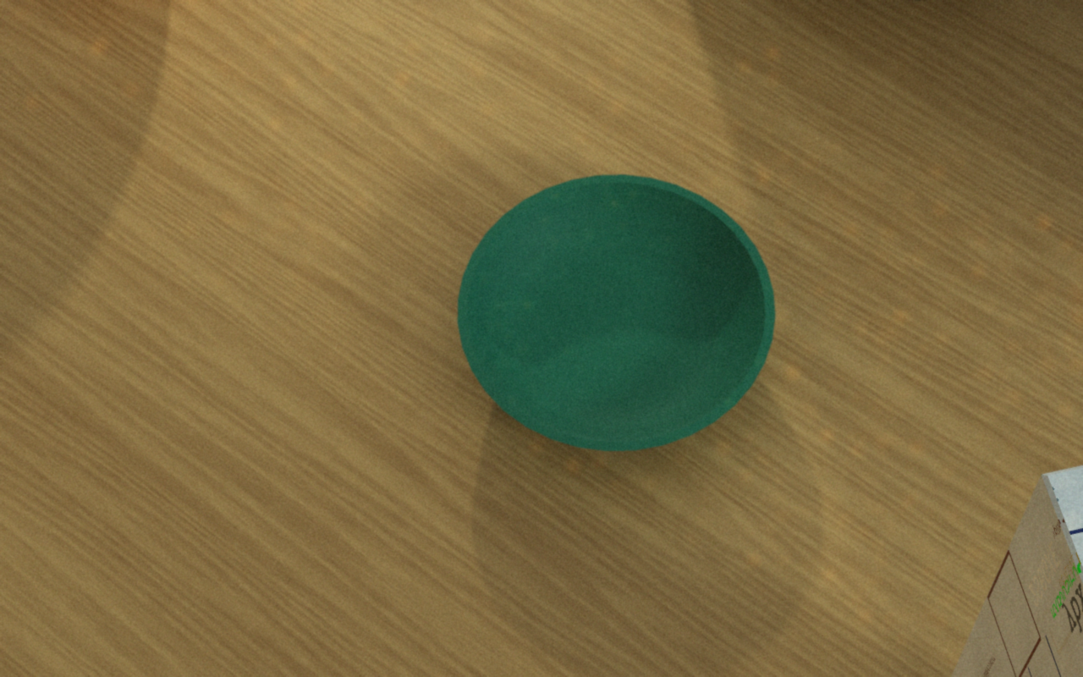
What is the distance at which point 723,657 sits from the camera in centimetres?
58.0

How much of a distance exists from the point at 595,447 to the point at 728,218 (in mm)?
88

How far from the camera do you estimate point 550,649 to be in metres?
0.583

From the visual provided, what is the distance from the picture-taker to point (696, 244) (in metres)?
0.634

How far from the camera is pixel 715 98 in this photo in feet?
2.210

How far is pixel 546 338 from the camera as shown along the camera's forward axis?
62.7cm

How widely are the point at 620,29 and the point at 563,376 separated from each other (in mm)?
136

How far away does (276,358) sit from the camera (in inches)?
24.86

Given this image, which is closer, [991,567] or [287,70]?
[991,567]

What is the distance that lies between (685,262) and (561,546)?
10.1 cm

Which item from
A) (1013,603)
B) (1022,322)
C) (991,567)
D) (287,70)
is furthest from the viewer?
(287,70)

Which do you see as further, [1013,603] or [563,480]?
[563,480]

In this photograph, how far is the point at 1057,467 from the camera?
60.6cm

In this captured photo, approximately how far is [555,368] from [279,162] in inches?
4.76

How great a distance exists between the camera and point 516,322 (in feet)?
2.062

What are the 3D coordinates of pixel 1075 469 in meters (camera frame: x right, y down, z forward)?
(0.096, 0.024, 0.366)

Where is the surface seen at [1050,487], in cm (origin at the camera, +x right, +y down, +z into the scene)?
(9.1, 2.7, 36.5)

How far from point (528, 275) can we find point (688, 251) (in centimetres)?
5.1

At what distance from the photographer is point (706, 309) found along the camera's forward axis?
630 millimetres

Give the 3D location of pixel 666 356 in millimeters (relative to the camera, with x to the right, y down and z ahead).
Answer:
(38, 6, 623)

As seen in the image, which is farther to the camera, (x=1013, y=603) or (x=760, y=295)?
(x=760, y=295)

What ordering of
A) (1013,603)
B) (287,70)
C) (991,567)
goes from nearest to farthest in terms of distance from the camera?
(1013,603)
(991,567)
(287,70)

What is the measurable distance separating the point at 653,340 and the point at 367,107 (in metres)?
0.131
